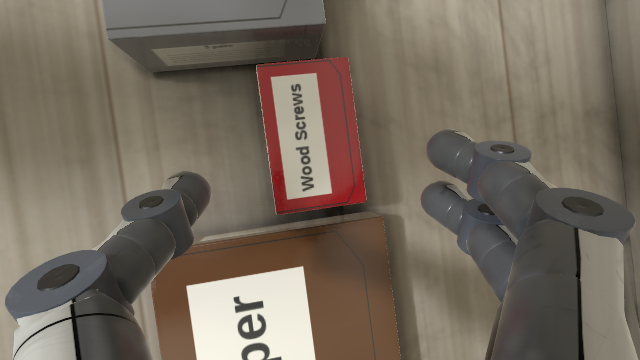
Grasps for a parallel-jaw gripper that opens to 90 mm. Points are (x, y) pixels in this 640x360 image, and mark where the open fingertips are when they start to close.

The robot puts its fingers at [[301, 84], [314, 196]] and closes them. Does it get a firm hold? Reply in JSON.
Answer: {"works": false, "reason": "too_narrow"}

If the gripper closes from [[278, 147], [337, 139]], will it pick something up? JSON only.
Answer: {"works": false, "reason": "too_narrow"}

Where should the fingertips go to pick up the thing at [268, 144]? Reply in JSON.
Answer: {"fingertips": [[249, 148], [363, 134]]}

